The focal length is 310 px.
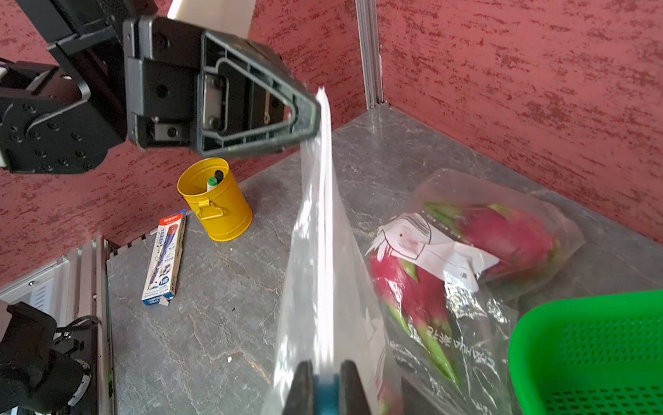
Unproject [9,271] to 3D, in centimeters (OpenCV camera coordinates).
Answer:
(-63.9, 11.9, 60.4)

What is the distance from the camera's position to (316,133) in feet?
0.497

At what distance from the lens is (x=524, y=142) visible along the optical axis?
21.15 inches

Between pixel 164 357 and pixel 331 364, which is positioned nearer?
pixel 331 364

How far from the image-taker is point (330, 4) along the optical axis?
669 mm

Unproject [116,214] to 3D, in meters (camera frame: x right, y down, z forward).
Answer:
(-0.461, 0.013, 0.654)

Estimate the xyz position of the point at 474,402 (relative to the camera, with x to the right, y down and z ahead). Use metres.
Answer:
(0.149, 0.189, 0.321)

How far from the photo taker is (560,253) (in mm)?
372

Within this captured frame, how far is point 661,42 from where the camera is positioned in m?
0.334

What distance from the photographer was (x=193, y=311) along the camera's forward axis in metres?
0.490

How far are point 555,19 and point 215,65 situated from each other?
0.462 meters

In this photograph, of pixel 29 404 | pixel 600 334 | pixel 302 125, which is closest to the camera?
pixel 302 125

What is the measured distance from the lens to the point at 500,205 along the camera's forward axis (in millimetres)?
402

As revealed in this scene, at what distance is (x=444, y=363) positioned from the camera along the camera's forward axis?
1.103 feet

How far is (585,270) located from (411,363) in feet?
0.893

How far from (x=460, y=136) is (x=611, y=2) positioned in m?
0.322

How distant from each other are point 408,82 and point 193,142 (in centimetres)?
64.7

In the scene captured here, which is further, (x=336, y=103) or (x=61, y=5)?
(x=336, y=103)

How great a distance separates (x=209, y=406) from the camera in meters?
0.393

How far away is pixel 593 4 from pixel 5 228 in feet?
3.194

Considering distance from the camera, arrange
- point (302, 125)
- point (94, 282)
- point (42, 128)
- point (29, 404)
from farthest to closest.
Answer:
point (94, 282), point (29, 404), point (42, 128), point (302, 125)

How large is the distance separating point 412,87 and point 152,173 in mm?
606

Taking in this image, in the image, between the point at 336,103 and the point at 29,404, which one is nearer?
the point at 29,404
